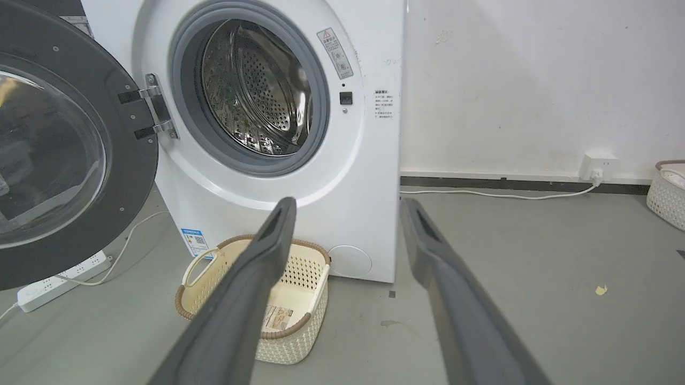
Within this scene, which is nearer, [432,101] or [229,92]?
[229,92]

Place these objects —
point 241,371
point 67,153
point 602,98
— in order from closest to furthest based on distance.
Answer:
point 241,371 → point 67,153 → point 602,98

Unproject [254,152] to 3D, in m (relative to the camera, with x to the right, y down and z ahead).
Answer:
(-0.220, -0.094, 0.670)

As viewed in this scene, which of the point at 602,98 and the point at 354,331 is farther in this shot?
the point at 602,98

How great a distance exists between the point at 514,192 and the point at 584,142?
0.274m

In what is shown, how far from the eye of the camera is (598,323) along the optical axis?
551mm

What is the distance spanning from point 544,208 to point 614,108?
38.0 centimetres

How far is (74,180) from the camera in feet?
1.529

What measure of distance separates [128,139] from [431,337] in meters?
0.754

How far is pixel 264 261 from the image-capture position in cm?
8.2

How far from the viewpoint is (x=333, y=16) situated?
403 millimetres

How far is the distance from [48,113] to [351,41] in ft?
1.636

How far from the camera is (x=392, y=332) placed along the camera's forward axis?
0.586 metres

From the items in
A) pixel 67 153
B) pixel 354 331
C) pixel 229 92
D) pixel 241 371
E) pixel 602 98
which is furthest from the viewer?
pixel 602 98

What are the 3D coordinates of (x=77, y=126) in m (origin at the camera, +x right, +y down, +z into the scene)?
(-0.457, -0.108, 0.440)

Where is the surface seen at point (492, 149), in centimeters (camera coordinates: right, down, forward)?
(55.6, -14.6, 96.3)

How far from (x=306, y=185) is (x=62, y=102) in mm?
436

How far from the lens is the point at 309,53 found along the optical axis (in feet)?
1.451

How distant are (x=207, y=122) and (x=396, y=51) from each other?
45.4cm

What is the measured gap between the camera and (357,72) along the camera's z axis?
440 mm

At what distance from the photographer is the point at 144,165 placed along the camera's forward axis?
21.71 inches

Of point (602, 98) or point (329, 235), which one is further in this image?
point (602, 98)

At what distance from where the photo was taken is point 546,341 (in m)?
0.533
